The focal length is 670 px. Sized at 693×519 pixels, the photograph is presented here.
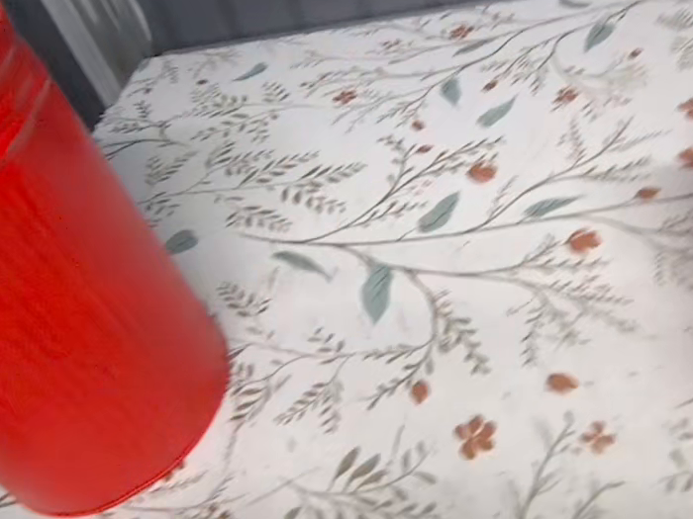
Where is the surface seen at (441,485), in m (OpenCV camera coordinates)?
(0.036, 0.078, 0.238)

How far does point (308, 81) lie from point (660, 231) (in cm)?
26.6

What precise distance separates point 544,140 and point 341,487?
0.205m

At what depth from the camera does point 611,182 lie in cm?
31.6

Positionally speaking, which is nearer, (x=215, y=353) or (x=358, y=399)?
(x=358, y=399)

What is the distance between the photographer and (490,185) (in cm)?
34.1

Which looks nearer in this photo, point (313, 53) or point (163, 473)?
point (163, 473)

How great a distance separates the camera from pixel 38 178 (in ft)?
0.706

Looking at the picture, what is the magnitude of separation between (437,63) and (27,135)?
0.286 metres

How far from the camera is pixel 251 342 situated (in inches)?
12.47

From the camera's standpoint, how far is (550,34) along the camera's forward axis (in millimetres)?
421

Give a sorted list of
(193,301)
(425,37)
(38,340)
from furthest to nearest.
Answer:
(425,37) > (193,301) > (38,340)

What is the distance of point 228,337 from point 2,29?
0.503 feet

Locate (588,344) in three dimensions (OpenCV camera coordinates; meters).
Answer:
(0.099, 0.032, 0.258)

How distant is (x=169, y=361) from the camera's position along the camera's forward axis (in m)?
0.269

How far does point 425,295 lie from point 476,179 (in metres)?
0.077

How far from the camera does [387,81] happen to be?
440mm

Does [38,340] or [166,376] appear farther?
[166,376]

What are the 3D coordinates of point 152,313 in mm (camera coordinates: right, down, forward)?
(-70, 20, 261)

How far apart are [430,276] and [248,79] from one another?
0.244 metres

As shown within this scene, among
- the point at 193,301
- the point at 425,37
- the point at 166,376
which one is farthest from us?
the point at 425,37

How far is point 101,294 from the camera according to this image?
0.783 ft

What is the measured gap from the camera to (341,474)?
0.254 metres
